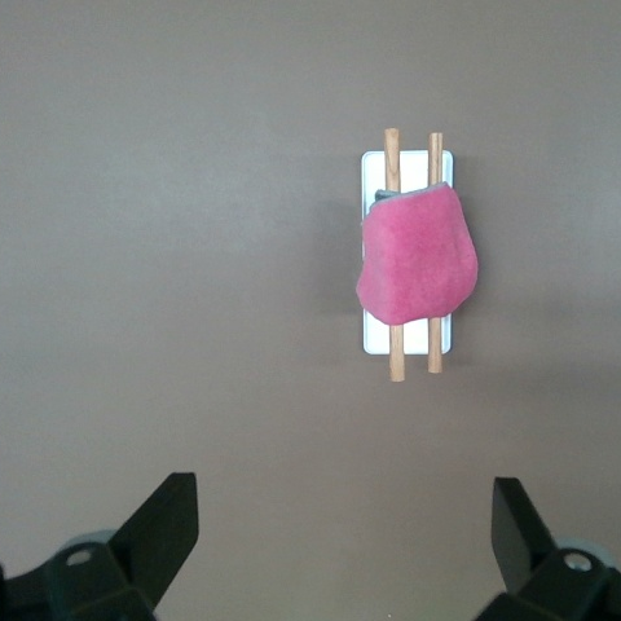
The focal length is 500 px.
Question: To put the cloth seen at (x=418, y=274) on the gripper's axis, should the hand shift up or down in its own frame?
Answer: up

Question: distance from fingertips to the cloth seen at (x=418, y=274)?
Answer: approx. 0.342 m

